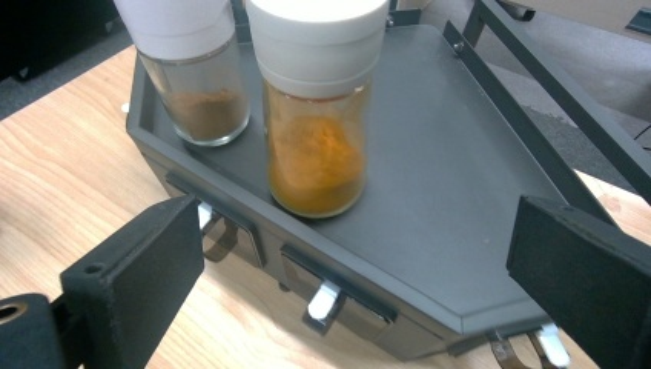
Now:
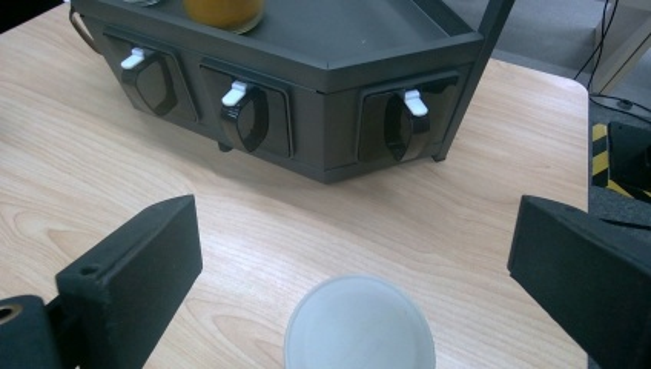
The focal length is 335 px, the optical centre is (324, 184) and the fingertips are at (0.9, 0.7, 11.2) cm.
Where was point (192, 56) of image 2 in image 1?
[272, 236]
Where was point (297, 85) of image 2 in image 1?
[404, 315]
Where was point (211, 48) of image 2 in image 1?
[298, 245]
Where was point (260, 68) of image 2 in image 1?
[357, 281]
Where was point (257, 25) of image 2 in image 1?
[352, 206]
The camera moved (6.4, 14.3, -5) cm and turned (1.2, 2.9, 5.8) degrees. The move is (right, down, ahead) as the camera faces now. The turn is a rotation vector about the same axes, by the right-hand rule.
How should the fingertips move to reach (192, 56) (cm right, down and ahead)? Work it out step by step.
Same point in image 1: (272, 236)
Lens distortion: small
Corrected for the turn = (272, 236) rotated by (-1.2, -2.9, -5.8) degrees = (260, 250)
Disparity in y = 250 - 56 = 194 px
Pixels from centre = 250 - 184 = 66 px
Depth = (focal length · move down - pixels from centre · move ahead) / disparity = (335 · 14.3 - 66 · (-5)) / 194 = (4790.5 - (-330)) / 194 = 5120.5 / 194 = 26.4 cm
Right of the camera = (x - centre x) · depth / focal length = (192 - 324) · 26.4 / 335 = -10.4 cm
Down from the camera = (y - centre y) · depth / focal length = (56 - 184) · 26.4 / 335 = -10.1 cm
From the fingertips = (right, down, depth) - fingertips = (-10.4, -10.1, 26.4) - (0.9, 0.7, 11.2) = (-11.3, -10.8, 15.2) cm
Between the fingers? no
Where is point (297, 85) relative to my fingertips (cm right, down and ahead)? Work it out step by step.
Same point in image 1: (404, 315)
Lens distortion: small
Corrected for the turn = (404, 315) rotated by (-1.2, -2.9, -5.8) degrees = (400, 314)
Disparity in y = 314 - 85 = 229 px
Pixels from centre = 314 - 184 = 130 px
Depth = (focal length · move down - pixels from centre · move ahead) / disparity = (335 · 14.3 - 130 · (-5)) / 229 = (4790.5 - (-650)) / 229 = 5440.5 / 229 = 23.8 cm
Right of the camera = (x - centre x) · depth / focal length = (297 - 324) · 23.8 / 335 = -1.9 cm
Down from the camera = (y - centre y) · depth / focal length = (85 - 184) · 23.8 / 335 = -7.0 cm
From the fingertips = (right, down, depth) - fingertips = (-1.9, -7.0, 23.8) - (0.9, 0.7, 11.2) = (-2.8, -7.7, 12.6) cm
Between the fingers? no
